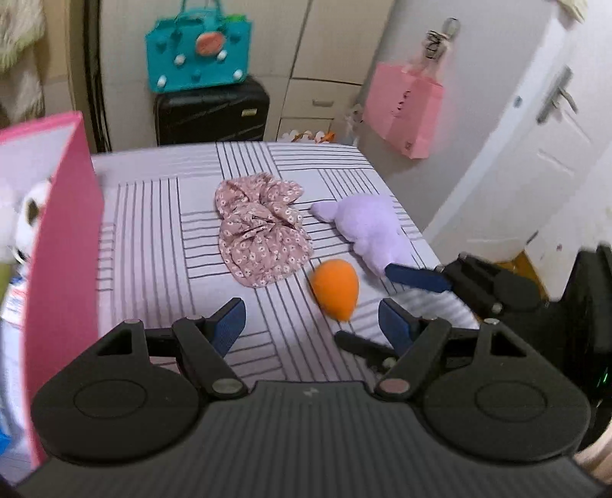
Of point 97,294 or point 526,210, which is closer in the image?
point 97,294

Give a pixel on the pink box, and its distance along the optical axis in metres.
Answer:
[65, 244], 0.136 metres

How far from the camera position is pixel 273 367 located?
0.665 feet

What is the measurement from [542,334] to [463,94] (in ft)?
2.60

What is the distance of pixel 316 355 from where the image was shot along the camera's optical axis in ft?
0.71

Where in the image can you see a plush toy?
[31, 208]

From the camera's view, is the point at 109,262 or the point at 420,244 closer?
the point at 109,262

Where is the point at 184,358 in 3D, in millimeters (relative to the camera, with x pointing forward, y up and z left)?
(77, -38, 38)

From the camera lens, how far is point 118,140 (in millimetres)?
850

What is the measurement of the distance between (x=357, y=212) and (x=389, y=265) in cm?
7.2

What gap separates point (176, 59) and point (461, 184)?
89.8 cm

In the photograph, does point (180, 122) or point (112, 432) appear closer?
point (112, 432)

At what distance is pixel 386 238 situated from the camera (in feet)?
0.91

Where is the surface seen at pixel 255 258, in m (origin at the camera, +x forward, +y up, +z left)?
(0.244, -0.019, 0.046)

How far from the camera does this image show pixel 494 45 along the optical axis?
53.6cm

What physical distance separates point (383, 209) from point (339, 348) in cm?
15.6

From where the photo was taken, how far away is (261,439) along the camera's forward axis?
0.133ft

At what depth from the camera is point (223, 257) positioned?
24.8 centimetres

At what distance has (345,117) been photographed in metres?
1.16
